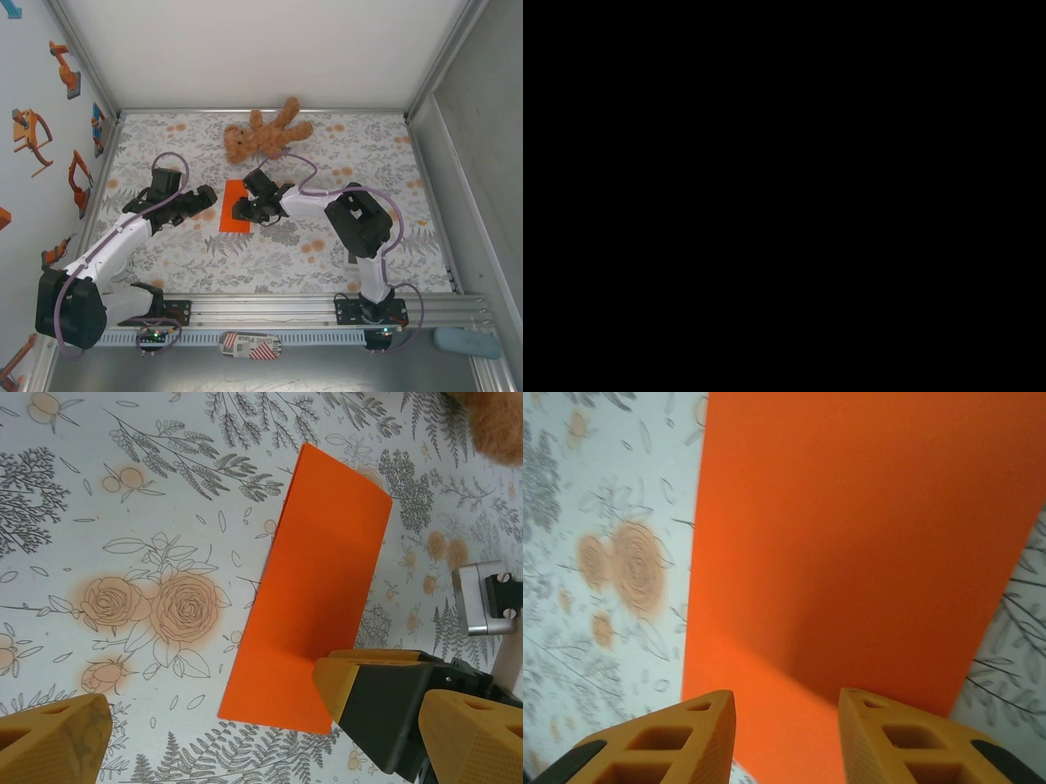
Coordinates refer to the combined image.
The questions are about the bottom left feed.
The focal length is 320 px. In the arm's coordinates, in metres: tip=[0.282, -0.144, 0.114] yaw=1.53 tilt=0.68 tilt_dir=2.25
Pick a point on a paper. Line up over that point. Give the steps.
Paper: at (326, 572)
Going straight down, the gripper lands at: (169, 648)
Offset right in the image ≈ 0.118 m
Offset up in the image ≈ 0.045 m
Image right, in the arm's axes = (cos(yaw), sin(yaw)) = (cos(1.53), sin(1.53)) = (0.041, 0.999)
Image up, in the arm's axes = (-sin(yaw), cos(yaw)) = (-0.999, 0.041)
Move = offset right × image right + offset up × image up = 0.118 × (0.041, 0.999) + 0.045 × (-0.999, 0.041) = (-0.040, 0.120) m
New position = tip + move = (0.282, -0.144) + (-0.040, 0.120) = (0.242, -0.024) m
Length of the move = √((-0.040)² + 0.120²) = 0.126 m
Lined up before the move (within 0.02 m)? 0.126 ≥ 0.02, so no
